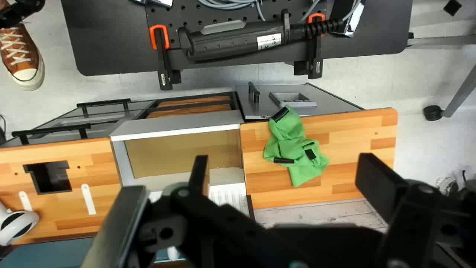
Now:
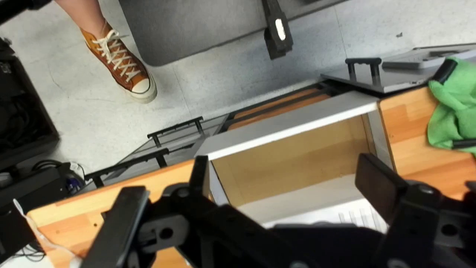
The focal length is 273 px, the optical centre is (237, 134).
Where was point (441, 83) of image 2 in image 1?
[276, 121]
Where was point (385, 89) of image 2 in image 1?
[246, 117]
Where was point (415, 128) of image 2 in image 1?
[259, 145]
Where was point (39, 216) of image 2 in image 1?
out of view
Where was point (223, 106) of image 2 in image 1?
[153, 92]
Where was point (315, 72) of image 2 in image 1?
[232, 82]
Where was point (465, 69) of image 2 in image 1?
[291, 115]
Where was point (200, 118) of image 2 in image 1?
[128, 100]
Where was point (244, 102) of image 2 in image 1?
[172, 93]
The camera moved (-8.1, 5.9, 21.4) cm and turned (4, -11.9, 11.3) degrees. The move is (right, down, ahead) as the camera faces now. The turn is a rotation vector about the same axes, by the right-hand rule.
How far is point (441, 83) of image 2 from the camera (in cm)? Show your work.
Same point in image 1: (276, 121)
Lens distortion: small
With the camera's turn undone = (276, 121) rotated by (-4, 11.9, -11.3) degrees = (334, 126)
Parallax in x = 334 - 441 = -107 px
Pixels from centre = 334 - 237 = 97 px
Depth = (focal length × move right - pixels from centre × move ahead) / parallax = (273 × (-8.1) - 97 × 21.4) / (-107) = (-2211.3 - 2075.8) / (-107) = -4287.1 / (-107) = 40.1 cm
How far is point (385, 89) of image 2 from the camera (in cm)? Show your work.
Same point in image 1: (246, 117)
Lens distortion: small
With the camera's turn undone = (246, 117) rotated by (-4, 11.9, -11.3) degrees = (302, 129)
Parallax in x = 302 - 385 = -83 px
Pixels from centre = 302 - 237 = 65 px
Depth = (focal length × move right - pixels from centre × move ahead) / parallax = (273 × (-8.1) - 65 × 21.4) / (-83) = (-2211.3 - 1391) / (-83) = -3602.3 / (-83) = 43.4 cm
